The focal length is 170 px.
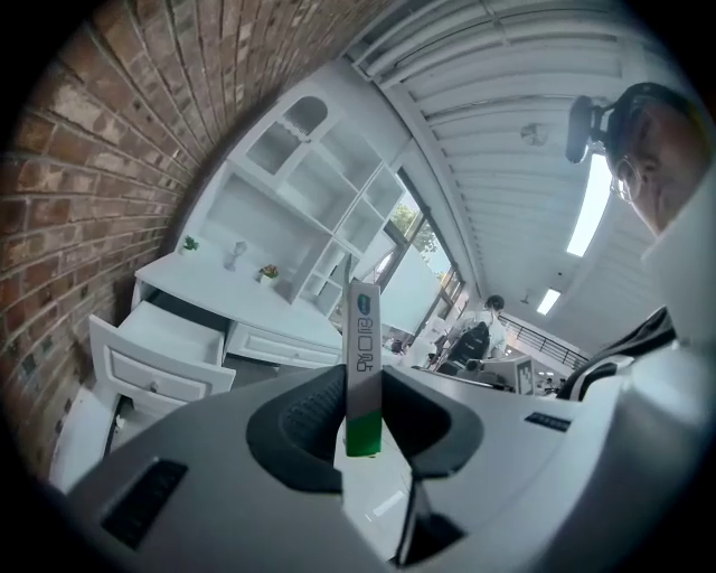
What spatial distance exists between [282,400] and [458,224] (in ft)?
9.72

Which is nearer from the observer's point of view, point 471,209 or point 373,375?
point 373,375

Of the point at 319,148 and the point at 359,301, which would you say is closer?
the point at 359,301

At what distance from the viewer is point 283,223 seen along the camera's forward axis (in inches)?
42.58

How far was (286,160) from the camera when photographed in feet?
2.29

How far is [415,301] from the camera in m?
2.96

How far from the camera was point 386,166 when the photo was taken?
102.7cm

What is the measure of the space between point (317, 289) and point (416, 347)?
2.09 metres

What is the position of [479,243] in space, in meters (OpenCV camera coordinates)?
(2.185, -0.762, 2.671)

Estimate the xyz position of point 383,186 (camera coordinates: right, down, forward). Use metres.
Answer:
(0.188, -0.806, 1.255)

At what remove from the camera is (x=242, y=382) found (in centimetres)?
101.3

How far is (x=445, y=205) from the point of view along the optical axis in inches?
82.10

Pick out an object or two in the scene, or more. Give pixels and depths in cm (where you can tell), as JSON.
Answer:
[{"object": "white drawer", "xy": [163, 340]}, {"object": "box", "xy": [360, 356], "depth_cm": 10.1}]

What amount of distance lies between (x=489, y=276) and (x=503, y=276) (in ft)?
1.33

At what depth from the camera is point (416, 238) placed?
240.6cm

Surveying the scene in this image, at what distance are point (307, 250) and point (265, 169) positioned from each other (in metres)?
0.66

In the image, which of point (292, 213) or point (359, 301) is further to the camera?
point (292, 213)

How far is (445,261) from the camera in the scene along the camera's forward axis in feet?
10.38
